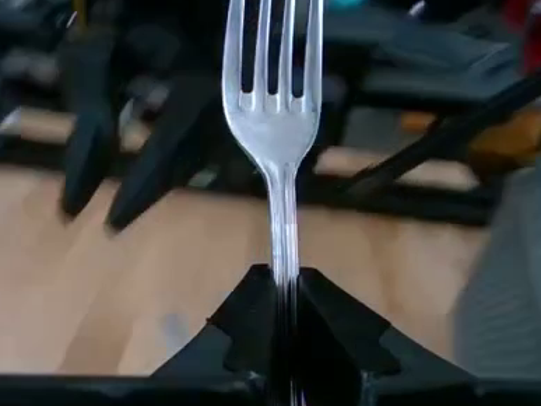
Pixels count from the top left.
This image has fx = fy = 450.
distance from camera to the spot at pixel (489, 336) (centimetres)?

34.0cm

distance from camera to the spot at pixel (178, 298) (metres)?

0.427m

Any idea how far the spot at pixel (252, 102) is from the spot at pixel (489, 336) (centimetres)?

29.9cm

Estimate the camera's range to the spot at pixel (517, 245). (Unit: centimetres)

32.8cm

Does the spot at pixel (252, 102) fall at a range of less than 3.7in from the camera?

no

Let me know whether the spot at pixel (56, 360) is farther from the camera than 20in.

no

